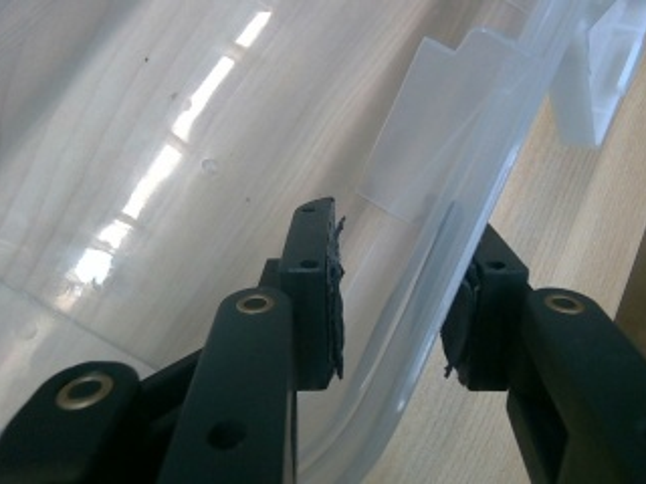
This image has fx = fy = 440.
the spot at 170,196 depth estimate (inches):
6.6
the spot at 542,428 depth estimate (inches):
2.7
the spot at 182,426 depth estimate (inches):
2.1
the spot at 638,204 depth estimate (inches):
7.2
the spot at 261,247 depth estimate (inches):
6.6
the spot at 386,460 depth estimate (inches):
6.0
